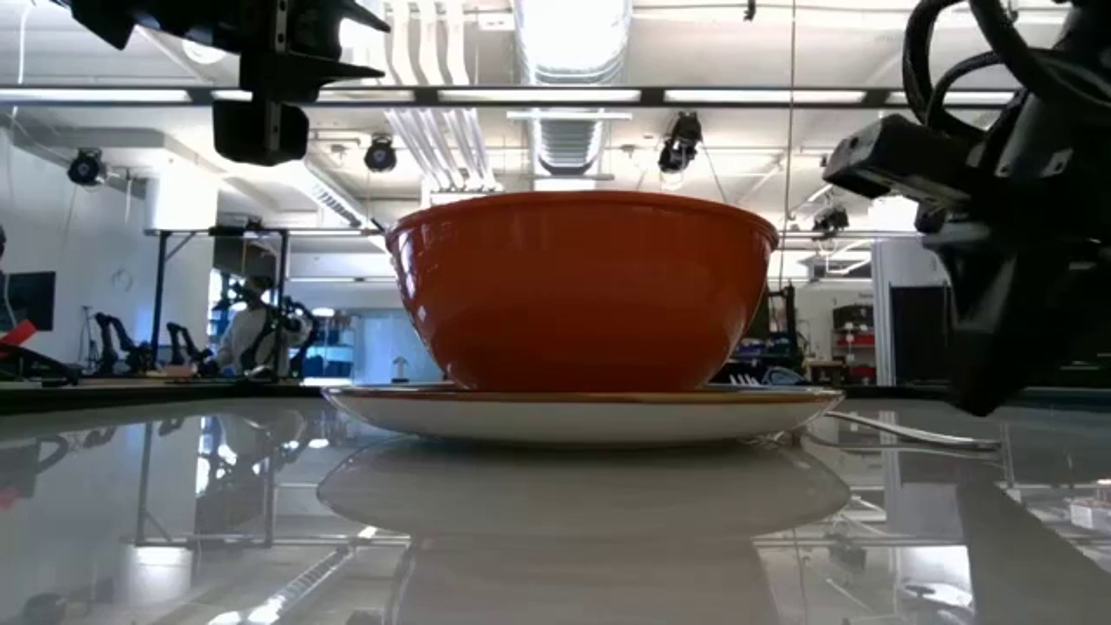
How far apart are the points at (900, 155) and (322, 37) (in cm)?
41.2
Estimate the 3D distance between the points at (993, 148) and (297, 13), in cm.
44.3
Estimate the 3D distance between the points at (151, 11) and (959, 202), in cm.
48.2
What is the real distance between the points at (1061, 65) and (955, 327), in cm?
11.3
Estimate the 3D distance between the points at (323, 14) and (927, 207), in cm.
43.0
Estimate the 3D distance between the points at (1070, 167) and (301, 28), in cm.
46.3
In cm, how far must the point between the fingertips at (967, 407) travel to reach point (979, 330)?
3.5
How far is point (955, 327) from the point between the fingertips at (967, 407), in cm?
3.5
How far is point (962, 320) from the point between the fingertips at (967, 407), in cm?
3.8
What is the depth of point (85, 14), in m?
0.379
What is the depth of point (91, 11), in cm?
38.1
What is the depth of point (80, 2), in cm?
37.7
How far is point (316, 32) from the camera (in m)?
0.432
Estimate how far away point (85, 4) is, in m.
0.377
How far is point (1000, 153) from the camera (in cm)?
25.7
